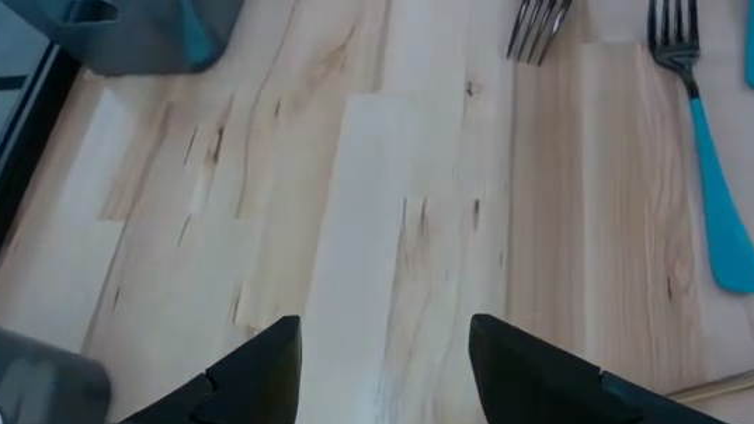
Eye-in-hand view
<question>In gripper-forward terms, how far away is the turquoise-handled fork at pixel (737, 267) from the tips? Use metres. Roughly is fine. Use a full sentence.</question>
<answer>The gripper's remaining advance to be level with the turquoise-handled fork at pixel (737, 267) is 0.08 m.</answer>
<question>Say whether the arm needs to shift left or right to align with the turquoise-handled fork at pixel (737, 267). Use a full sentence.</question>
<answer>To line up with the turquoise-handled fork at pixel (737, 267), the gripper must shift right.</answer>
